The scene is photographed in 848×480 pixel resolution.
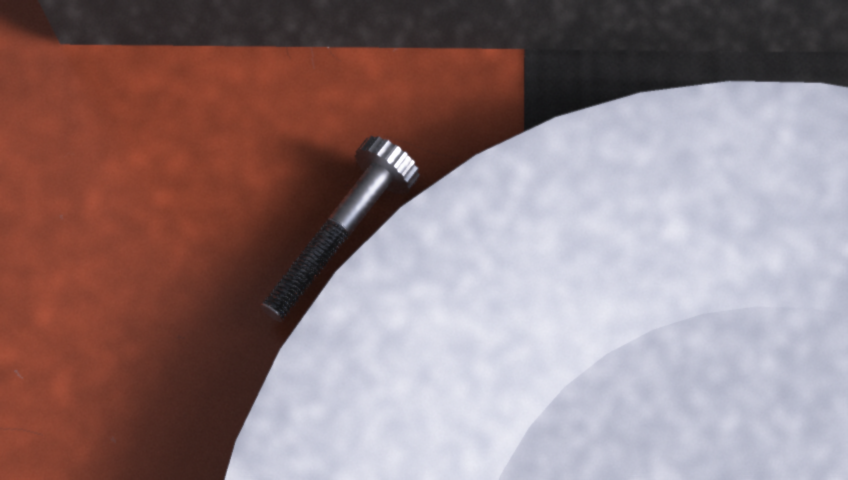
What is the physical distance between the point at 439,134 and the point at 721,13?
68 millimetres

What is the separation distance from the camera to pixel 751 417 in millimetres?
227

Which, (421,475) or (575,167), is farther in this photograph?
(575,167)

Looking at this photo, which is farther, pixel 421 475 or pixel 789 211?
pixel 789 211

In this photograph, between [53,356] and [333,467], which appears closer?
[333,467]

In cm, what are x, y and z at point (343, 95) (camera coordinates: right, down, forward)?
(-1.9, -3.3, 26.7)

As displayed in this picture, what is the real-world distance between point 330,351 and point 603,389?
5.5 cm

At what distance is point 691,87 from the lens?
247 mm

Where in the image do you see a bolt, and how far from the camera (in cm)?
[344, 219], 24.1 cm

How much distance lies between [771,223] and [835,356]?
0.098 ft

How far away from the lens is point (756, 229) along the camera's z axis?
0.785 feet

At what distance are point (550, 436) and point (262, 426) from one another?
0.184 ft

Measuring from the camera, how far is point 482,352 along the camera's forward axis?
0.228 m

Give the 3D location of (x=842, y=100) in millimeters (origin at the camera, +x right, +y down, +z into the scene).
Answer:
(89, -30, 245)

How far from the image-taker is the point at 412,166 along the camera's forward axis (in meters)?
0.246

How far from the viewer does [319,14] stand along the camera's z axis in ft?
0.855

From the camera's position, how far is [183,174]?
0.847ft

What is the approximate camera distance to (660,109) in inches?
9.66
